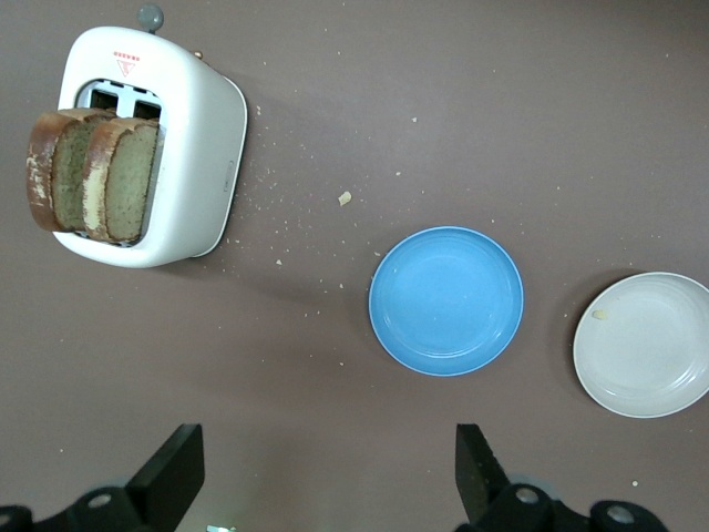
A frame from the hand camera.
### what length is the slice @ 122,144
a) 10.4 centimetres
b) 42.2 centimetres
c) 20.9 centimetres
a

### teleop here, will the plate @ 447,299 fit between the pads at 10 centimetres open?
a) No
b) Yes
a

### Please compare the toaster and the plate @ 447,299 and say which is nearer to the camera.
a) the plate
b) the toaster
b

